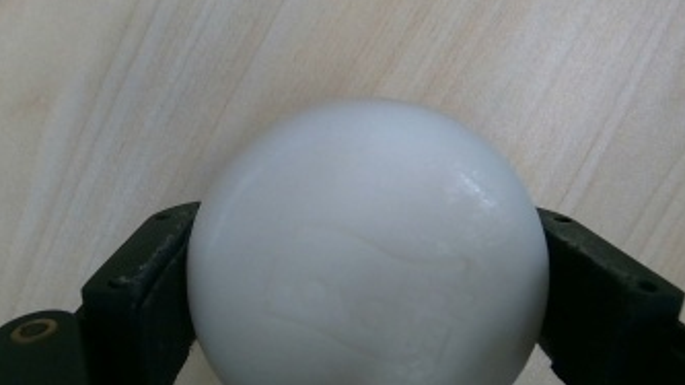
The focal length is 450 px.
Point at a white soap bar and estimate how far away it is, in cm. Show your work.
Position in the image: (367, 274)
Endpoints: (188, 275), (546, 275)
Span in pixels = 546 - 188 = 358 px
Real span ≈ 6.1 cm
Depth = focal length × real span / span in pixels = 450 × 6.1 / 358 = 7.7 cm
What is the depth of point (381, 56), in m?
0.13
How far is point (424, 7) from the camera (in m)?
0.13
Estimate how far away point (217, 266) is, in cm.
7.5
